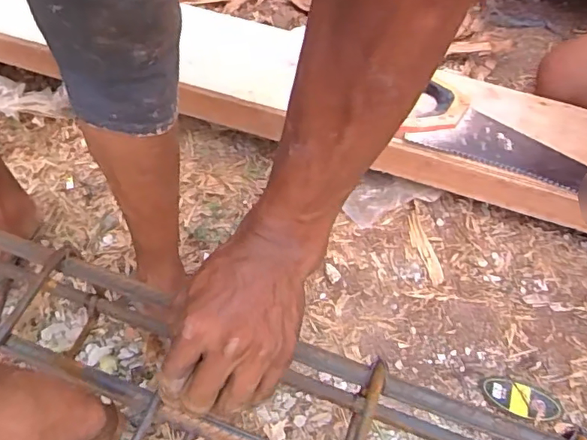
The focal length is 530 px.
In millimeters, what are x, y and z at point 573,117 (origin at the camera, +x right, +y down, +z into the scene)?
(397, -145, 749)

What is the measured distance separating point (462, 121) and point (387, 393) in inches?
19.17

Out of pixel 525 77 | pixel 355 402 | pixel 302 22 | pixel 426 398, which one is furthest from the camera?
pixel 302 22

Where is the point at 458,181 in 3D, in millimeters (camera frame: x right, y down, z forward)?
(222, -52, 714)

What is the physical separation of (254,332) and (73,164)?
0.667 m

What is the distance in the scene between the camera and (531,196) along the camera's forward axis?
694mm

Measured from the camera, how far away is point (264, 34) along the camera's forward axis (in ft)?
2.667

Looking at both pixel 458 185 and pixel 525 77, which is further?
pixel 525 77

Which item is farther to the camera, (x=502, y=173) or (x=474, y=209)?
(x=474, y=209)

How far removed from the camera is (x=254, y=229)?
32.6 centimetres

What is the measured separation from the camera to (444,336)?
0.675 m

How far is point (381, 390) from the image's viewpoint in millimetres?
355

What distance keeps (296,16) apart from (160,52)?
0.675 metres

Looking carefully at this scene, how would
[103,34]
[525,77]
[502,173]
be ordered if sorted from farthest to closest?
[525,77] → [502,173] → [103,34]

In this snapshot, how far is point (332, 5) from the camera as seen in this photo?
9.38 inches

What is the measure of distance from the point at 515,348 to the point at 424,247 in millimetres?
173

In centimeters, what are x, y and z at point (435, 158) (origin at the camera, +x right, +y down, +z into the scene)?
(19.2, -8.3, 71.4)

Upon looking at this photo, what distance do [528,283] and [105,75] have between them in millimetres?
586

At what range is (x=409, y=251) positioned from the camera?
2.433ft

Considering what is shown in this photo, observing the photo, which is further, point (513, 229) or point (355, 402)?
point (513, 229)

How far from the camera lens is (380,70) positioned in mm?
232

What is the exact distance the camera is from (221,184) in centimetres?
83.6

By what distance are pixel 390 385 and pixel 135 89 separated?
0.306 metres
